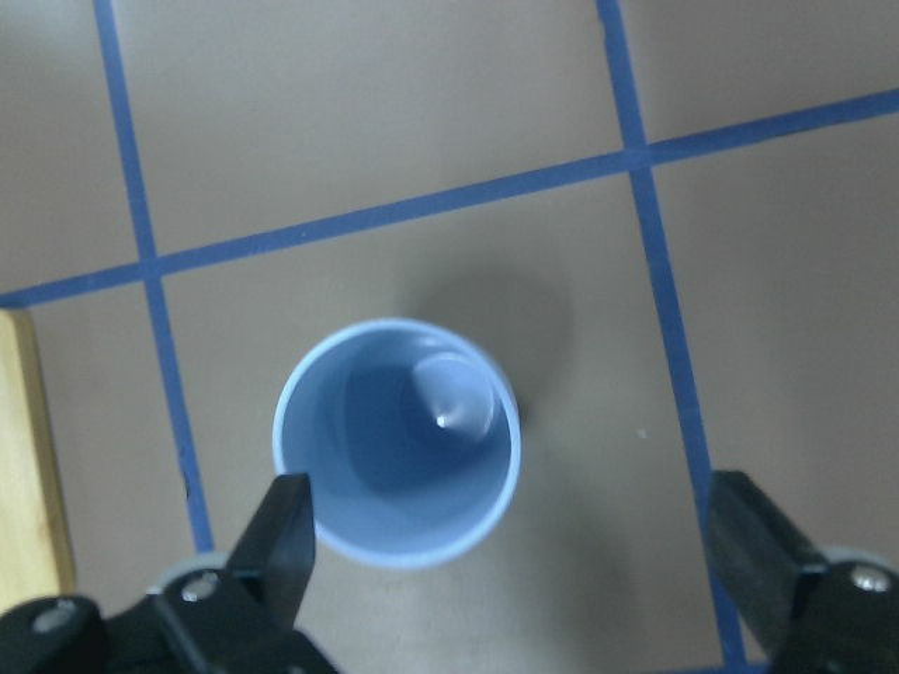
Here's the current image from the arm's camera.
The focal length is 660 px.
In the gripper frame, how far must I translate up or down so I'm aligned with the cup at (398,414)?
2.7 cm down
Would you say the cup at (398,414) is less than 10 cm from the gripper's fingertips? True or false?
false
